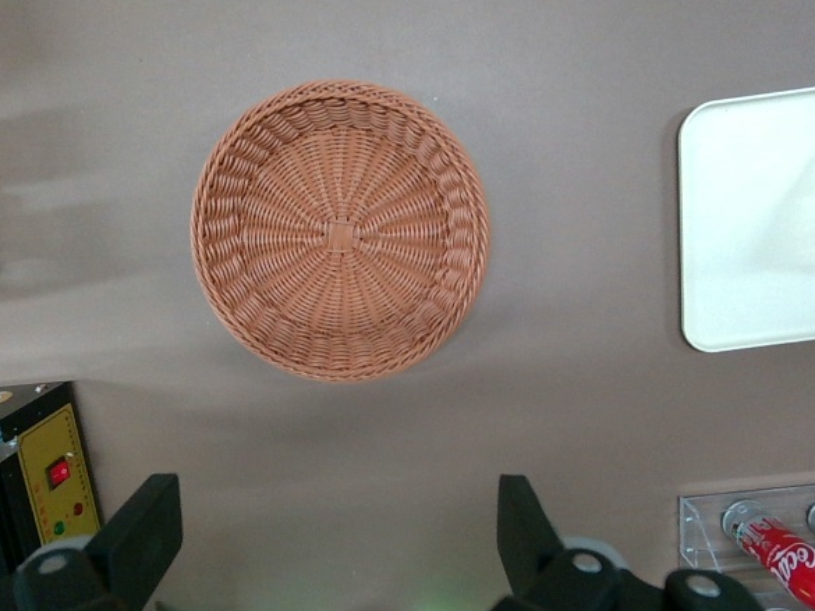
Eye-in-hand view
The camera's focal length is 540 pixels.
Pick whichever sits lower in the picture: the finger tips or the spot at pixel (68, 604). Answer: the spot at pixel (68, 604)
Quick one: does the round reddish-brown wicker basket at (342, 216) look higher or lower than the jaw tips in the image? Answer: higher
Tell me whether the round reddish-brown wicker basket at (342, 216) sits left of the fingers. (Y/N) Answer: Y
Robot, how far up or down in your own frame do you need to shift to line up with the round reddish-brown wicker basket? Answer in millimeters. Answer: up by 82
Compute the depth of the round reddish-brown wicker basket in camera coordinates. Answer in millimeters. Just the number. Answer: 566
